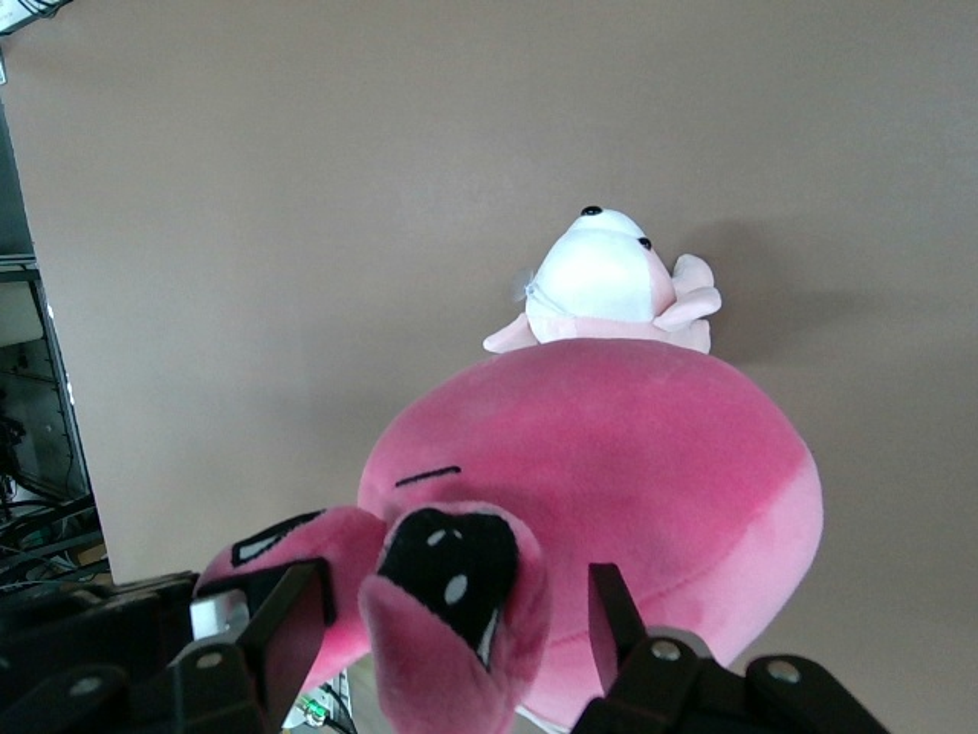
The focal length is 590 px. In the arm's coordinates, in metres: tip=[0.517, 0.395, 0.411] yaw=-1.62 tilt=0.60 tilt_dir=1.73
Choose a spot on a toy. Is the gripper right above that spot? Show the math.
Toy: at (566, 454)
Going straight down, the gripper lands at: (453, 584)
Gap right in the image ≈ 0.017 m
Gap up in the image ≈ 0.030 m
Image right, in the arm's axes = (cos(yaw), sin(yaw)) = (cos(-1.62), sin(-1.62)) = (-0.049, -0.999)
Image up, in the arm's axes = (-sin(yaw), cos(yaw)) = (0.999, -0.049)
Move = gap right × image right + gap up × image up = 0.017 × (-0.049, -0.999) + 0.030 × (0.999, -0.049) = (0.029, -0.018) m
New position = tip + move = (0.517, 0.395) + (0.029, -0.018) = (0.546, 0.377) m
Length of the move = √(0.029² + (-0.018)²) = 0.034 m
Lined up (within 0.02 m)? 0.034 ≥ 0.02, so no
